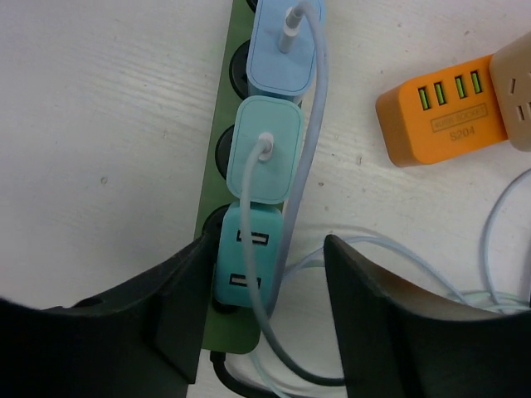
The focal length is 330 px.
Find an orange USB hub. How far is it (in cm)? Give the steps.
Pixel: (440, 116)
Edge pixels: (430, 74), (455, 156)
Size in the image = sqrt((455 - 430)**2 + (156 - 74)**2) = 86 px
Physical size ~ 4.7 cm
Depth = focal length * physical size / size in the image = 330 * 4.7 / 86 = 18.0 cm
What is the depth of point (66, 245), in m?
0.202
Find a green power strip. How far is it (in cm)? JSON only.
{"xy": [231, 327], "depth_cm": 17.9}
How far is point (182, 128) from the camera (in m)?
0.200
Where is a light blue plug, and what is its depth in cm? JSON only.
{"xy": [231, 292], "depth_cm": 13.3}
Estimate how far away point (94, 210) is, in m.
0.201
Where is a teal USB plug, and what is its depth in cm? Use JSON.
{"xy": [275, 116], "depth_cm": 12.9}
